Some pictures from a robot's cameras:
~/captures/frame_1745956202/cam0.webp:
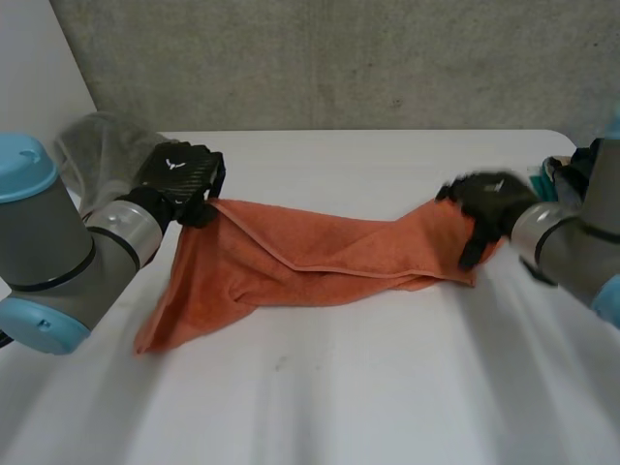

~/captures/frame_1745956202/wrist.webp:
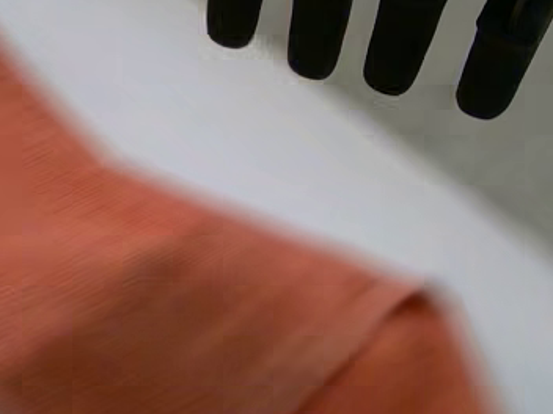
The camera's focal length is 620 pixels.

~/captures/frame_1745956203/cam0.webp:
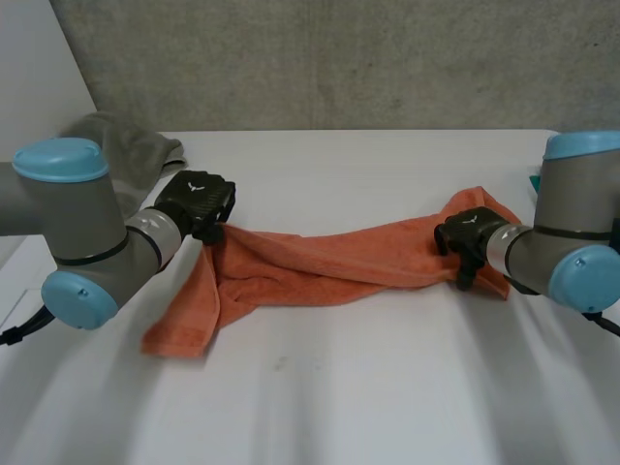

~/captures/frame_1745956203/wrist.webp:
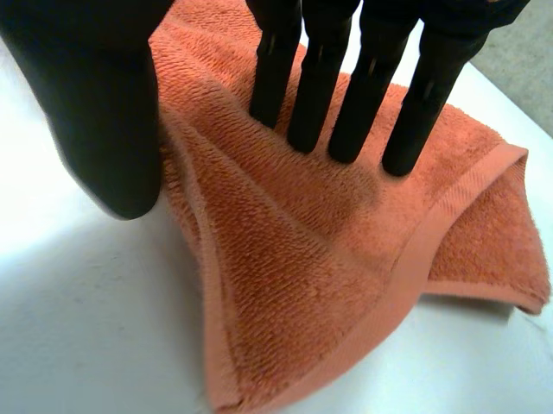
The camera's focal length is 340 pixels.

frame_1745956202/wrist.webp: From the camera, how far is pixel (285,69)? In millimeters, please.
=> 644
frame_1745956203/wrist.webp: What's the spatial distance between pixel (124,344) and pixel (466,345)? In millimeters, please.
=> 155
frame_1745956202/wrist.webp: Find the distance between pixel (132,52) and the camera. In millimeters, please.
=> 508
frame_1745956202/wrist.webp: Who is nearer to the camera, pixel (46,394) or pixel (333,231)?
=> pixel (46,394)
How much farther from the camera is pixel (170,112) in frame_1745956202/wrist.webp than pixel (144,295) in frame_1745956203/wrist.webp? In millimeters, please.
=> 347
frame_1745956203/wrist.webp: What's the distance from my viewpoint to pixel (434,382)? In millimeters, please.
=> 145
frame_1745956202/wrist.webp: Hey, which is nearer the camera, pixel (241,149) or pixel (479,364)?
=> pixel (479,364)
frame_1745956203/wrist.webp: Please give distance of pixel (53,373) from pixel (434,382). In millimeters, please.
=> 144
